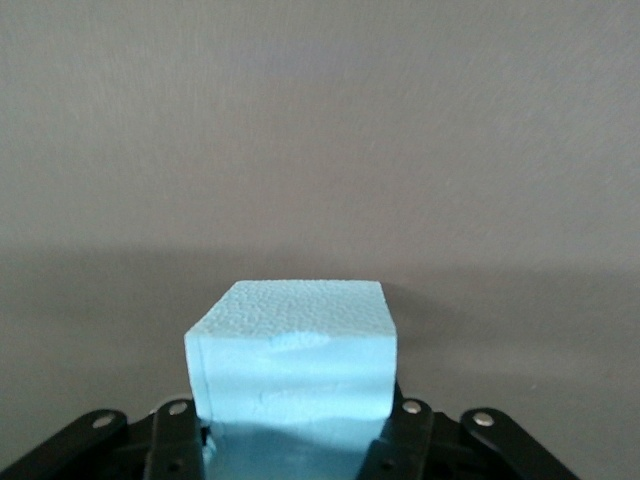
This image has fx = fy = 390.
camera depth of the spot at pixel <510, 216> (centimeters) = 15.5
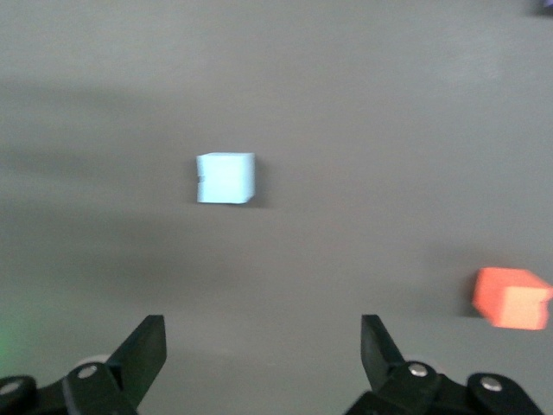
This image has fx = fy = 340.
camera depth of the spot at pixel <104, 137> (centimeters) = 48.4
